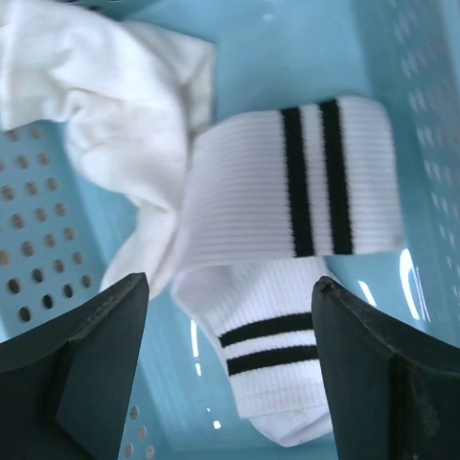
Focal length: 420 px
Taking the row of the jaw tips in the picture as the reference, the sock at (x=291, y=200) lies above it.
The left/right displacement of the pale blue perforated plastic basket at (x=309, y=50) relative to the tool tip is 4 cm right.
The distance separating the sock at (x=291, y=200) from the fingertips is 6 cm.
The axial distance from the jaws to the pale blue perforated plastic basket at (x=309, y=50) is 12 cm.
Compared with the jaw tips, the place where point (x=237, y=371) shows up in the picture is lower.
